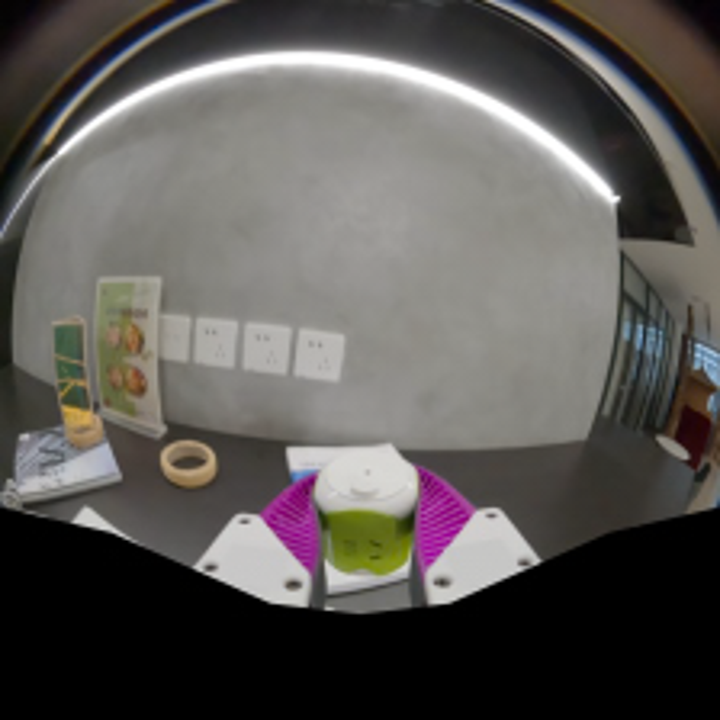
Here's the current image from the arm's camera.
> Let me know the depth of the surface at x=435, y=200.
Looks like 49.5 centimetres.
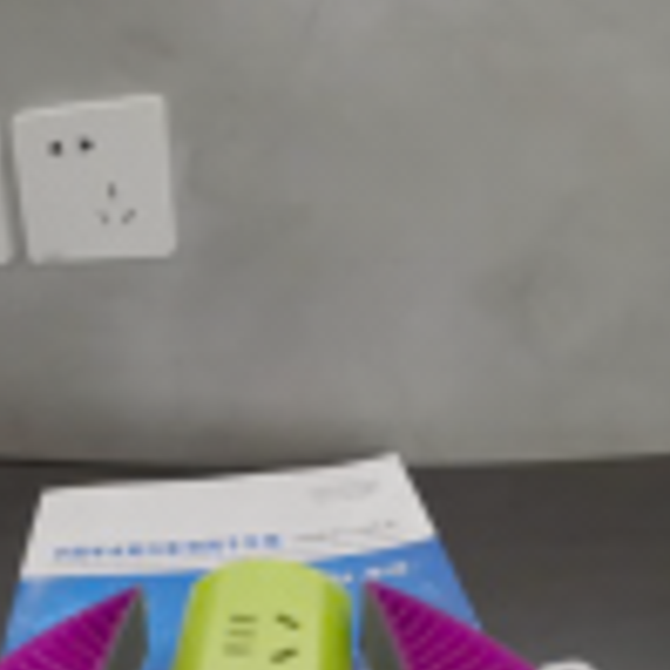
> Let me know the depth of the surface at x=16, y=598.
Looks like 23.4 centimetres.
